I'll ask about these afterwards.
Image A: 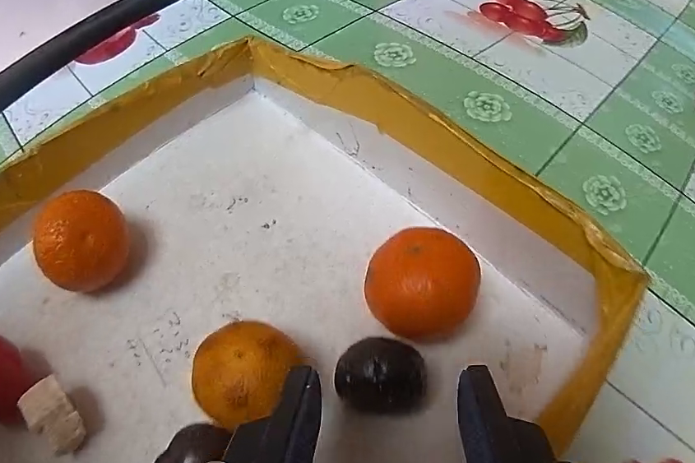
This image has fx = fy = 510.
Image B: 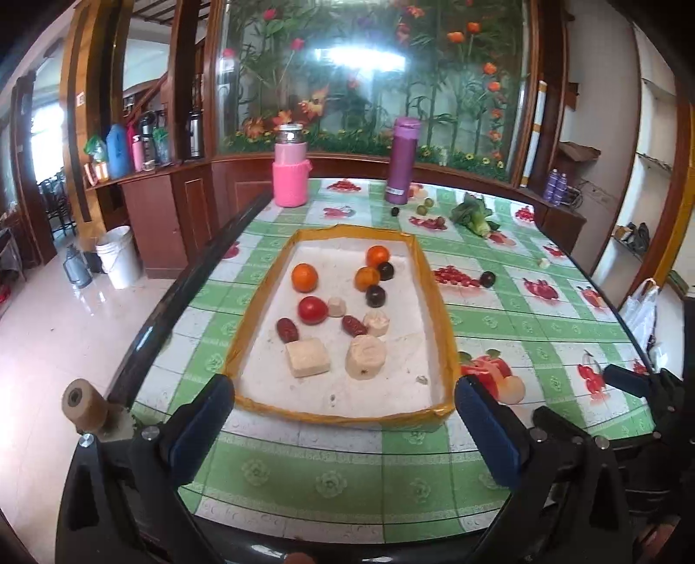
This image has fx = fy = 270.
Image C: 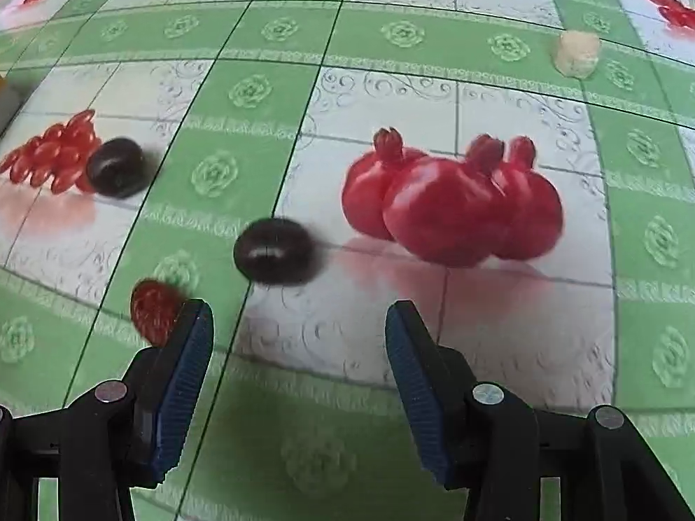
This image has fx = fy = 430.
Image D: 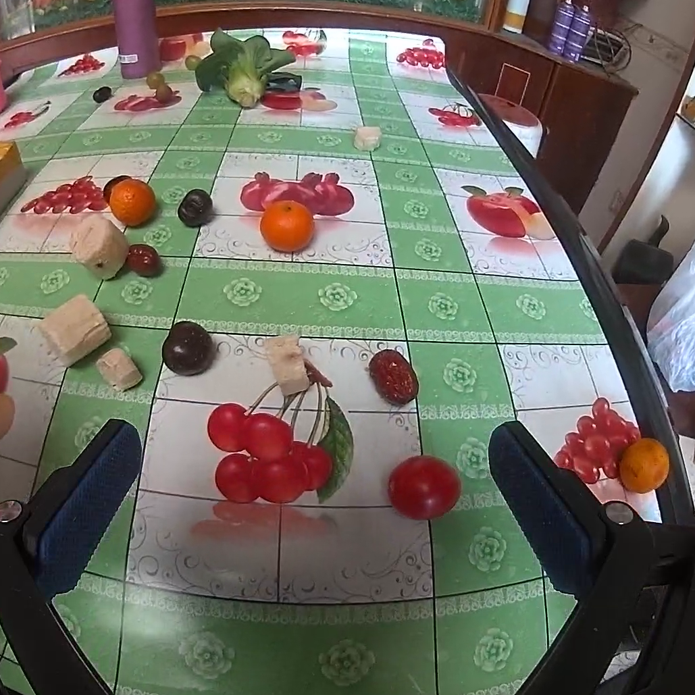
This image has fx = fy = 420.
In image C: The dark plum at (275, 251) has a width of 2.3 cm.
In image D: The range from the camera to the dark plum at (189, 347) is 19.9 cm.
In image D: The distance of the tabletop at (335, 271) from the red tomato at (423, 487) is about 14.8 cm.
